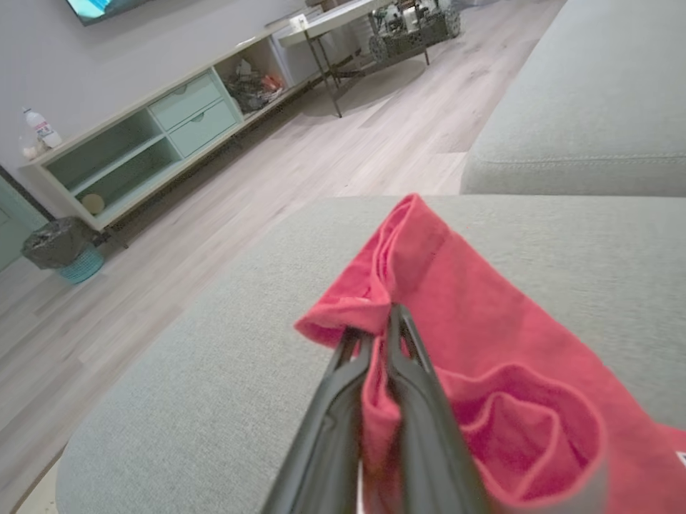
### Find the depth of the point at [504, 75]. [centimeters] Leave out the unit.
155.2

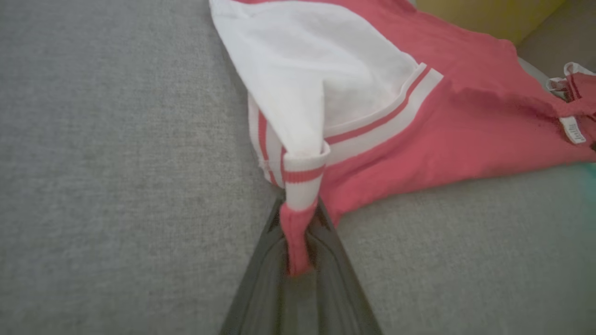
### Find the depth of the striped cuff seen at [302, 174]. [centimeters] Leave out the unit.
7.0

